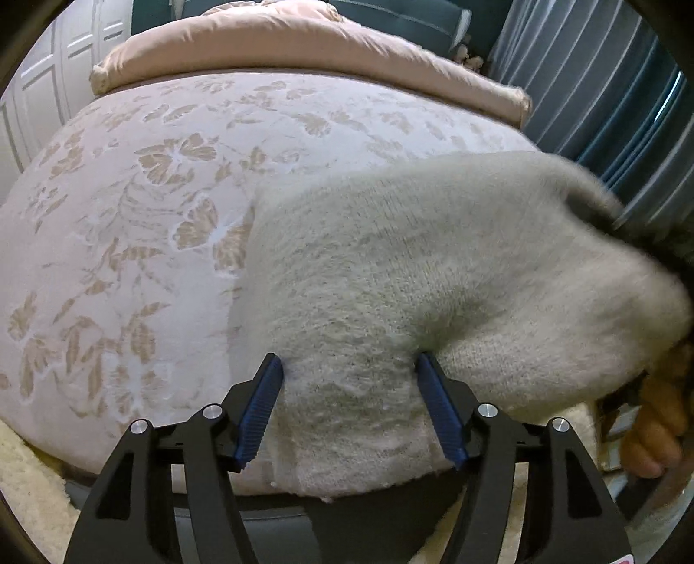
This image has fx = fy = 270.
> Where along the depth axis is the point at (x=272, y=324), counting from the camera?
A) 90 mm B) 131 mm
B) 131 mm
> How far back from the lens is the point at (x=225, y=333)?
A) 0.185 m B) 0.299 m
A) 0.185 m
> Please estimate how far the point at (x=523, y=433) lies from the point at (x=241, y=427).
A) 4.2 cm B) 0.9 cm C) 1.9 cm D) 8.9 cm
D) 8.9 cm
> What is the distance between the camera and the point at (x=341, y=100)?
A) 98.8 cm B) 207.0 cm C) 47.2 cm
C) 47.2 cm
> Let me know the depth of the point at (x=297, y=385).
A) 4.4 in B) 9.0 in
A) 4.4 in
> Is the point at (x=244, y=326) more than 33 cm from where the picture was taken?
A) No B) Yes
A) No
